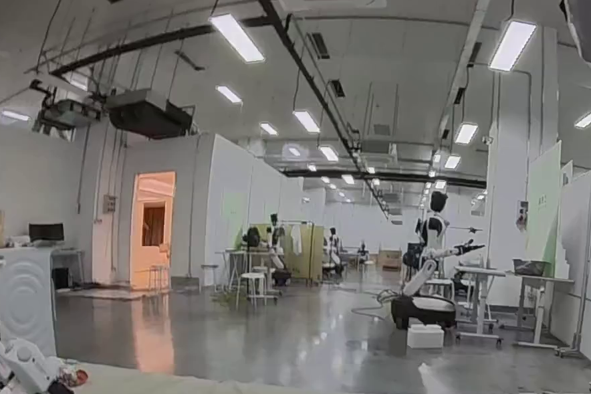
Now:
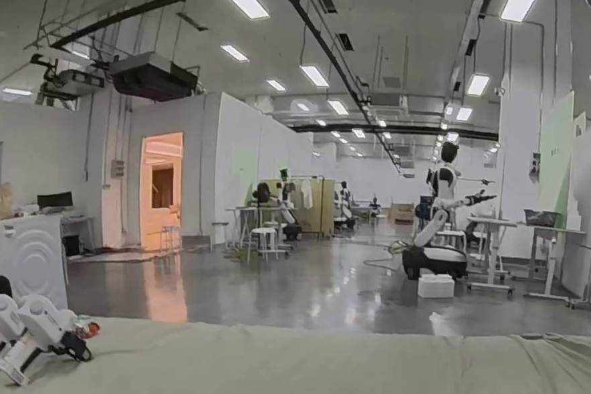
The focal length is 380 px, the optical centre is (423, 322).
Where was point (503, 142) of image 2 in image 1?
[490, 190]
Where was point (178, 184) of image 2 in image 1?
[169, 223]
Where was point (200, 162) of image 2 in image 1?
[192, 202]
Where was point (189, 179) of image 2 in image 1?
[180, 219]
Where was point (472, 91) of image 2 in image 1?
[460, 139]
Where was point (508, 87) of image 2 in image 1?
[496, 135]
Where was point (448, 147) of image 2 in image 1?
[437, 196]
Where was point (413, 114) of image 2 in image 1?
[402, 162]
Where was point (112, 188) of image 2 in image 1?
[104, 223]
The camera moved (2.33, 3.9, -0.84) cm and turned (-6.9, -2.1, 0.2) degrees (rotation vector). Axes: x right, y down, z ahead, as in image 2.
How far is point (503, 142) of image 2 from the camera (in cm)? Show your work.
Match in image 1: (490, 190)
Lens distortion: too large to triangulate
Estimated depth ≈ 522.8 cm
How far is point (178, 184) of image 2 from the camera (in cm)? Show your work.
Match in image 1: (169, 223)
Lens distortion: too large to triangulate
Estimated depth ≈ 579.3 cm
